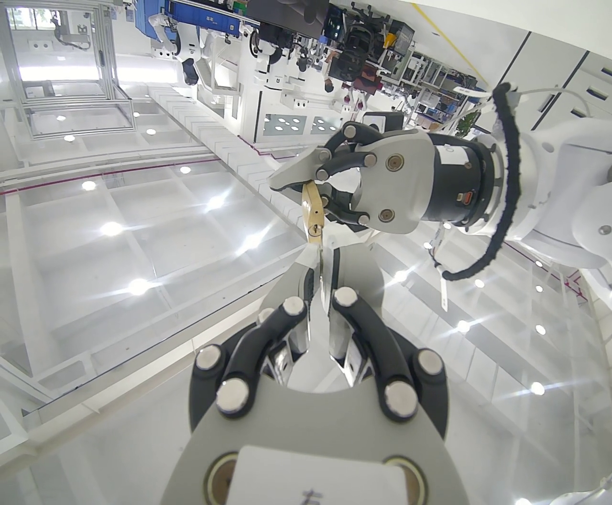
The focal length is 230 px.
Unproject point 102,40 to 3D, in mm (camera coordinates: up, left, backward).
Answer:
(2026, 2099, -2073)

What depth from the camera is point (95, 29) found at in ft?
6.473

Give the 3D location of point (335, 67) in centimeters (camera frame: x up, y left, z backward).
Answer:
(307.0, -51.8, -399.3)

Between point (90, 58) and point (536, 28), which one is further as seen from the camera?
point (90, 58)

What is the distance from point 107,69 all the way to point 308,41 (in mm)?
2785

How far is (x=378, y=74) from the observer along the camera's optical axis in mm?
4024

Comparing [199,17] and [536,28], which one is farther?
[199,17]

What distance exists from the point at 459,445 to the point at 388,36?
18.505ft

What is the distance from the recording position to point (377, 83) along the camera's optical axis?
4147 mm

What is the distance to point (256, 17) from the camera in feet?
9.856

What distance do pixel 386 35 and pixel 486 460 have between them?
5.902m

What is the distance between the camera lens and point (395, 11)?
294.6 cm

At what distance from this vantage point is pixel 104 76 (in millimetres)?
2323

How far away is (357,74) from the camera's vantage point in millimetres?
3887

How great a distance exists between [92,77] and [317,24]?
2.985 metres

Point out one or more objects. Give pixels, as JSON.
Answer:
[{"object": "keyhole", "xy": [313, 232]}]

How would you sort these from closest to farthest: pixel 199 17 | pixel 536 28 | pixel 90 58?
pixel 536 28 < pixel 199 17 < pixel 90 58

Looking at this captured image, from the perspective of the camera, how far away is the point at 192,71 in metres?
2.865
